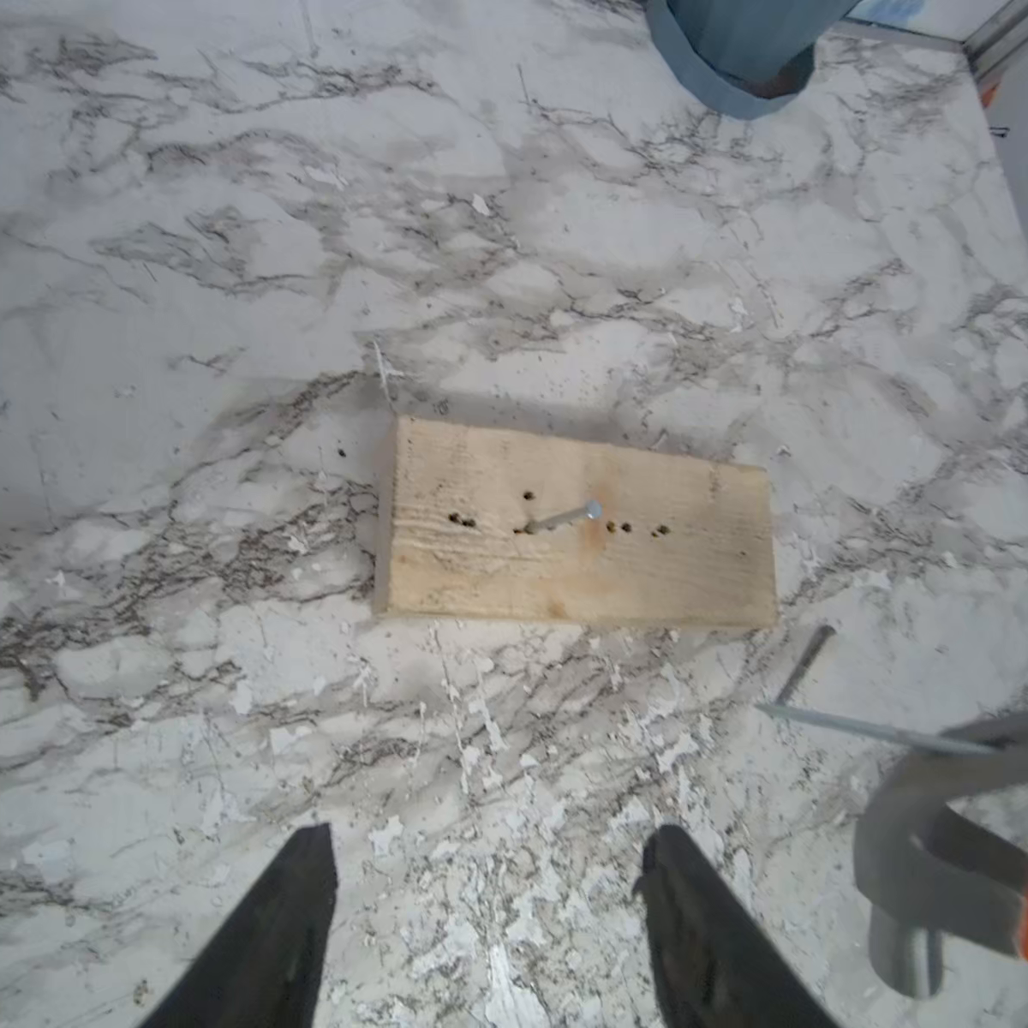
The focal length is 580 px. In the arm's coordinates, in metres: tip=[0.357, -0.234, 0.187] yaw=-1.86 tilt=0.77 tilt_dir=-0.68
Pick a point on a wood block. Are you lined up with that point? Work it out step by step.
Wood block: pixel (597, 572)
Where the gripper would land if lowered straight down: (338, 735)
Offset right in the image ≈ 0.107 m
Offset up in the image ≈ 0.066 m
Image right, in the arm's axes = (cos(yaw), sin(yaw)) = (cos(-1.86), sin(-1.86)) = (-0.285, -0.958)
Image up, in the arm's axes = (-sin(yaw), cos(yaw)) = (0.958, -0.285)
Move = offset right × image right + offset up × image up = 0.107 × (-0.285, -0.958) + 0.066 × (0.958, -0.285) = (0.033, -0.121) m
New position = tip + move = (0.357, -0.234) + (0.033, -0.121) = (0.390, -0.355) m
Distance to move = √(0.033² + (-0.121)²) = 0.125 m
Lined up (within 0.02 m)? 0.125 ≥ 0.02, so no
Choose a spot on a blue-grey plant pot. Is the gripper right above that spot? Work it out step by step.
Blue-grey plant pot: pixel (728, 87)
Where the gripper would land if lowered straight down: (338, 735)
Offset right in the image ≈ 0.222 m
Offset up in the image ≈ 0.368 m
Image right, in the arm's axes = (cos(yaw), sin(yaw)) = (cos(-1.86), sin(-1.86)) = (-0.285, -0.958)
Image up, in the arm's axes = (-sin(yaw), cos(yaw)) = (0.958, -0.285)
Move = offset right × image right + offset up × image up = 0.222 × (-0.285, -0.958) + 0.368 × (0.958, -0.285) = (0.289, -0.318) m
New position = tip + move = (0.357, -0.234) + (0.289, -0.318) = (0.646, -0.552) m
Distance to move = √(0.289² + (-0.318)²) = 0.430 m
Lined up (within 0.02 m)? 0.430 ≥ 0.02, so no
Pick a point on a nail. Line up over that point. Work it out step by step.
Nail: pixel (591, 508)
Where the gripper would land if lowered straight down: (338, 735)
Offset right in the image ≈ 0.104 m
Offset up in the image ≈ 0.095 m
Image right, in the arm's axes = (cos(yaw), sin(yaw)) = (cos(-1.86), sin(-1.86)) = (-0.285, -0.958)
Image up, in the arm's axes = (-sin(yaw), cos(yaw)) = (0.958, -0.285)
Move = offset right × image right + offset up × image up = 0.104 × (-0.285, -0.958) + 0.095 × (0.958, -0.285) = (0.061, -0.127) m
New position = tip + move = (0.357, -0.234) + (0.061, -0.127) = (0.418, -0.361) m
Distance to move = √(0.061² + (-0.127)²) = 0.141 m
Lined up before the move (within 0.02 m)? 0.141 ≥ 0.02, so no
